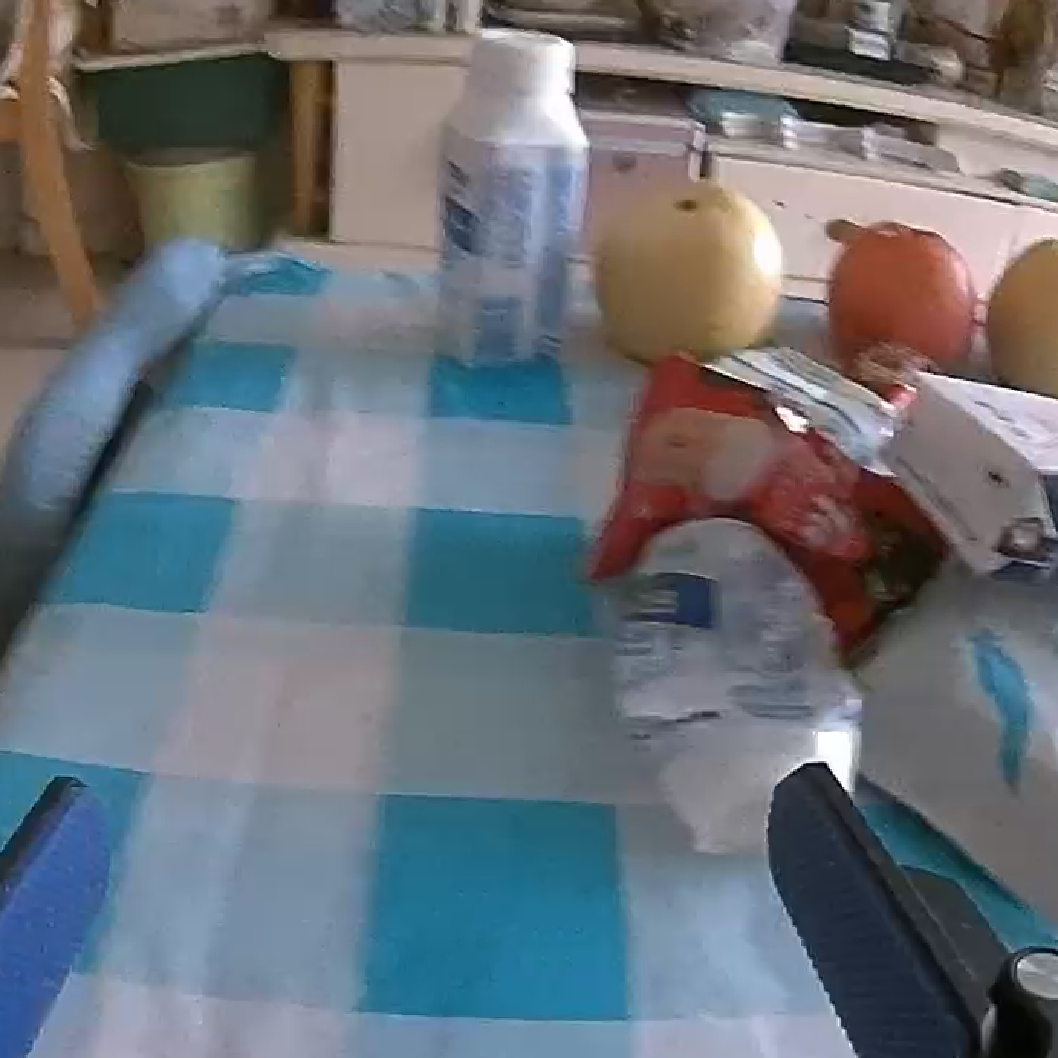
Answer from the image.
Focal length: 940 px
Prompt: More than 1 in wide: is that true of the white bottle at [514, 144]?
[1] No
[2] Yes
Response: [2] Yes

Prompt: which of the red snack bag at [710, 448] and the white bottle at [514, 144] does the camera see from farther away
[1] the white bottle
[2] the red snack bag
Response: [1] the white bottle

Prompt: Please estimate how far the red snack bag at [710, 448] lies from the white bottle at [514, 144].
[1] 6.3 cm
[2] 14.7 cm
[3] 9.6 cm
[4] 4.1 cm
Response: [2] 14.7 cm

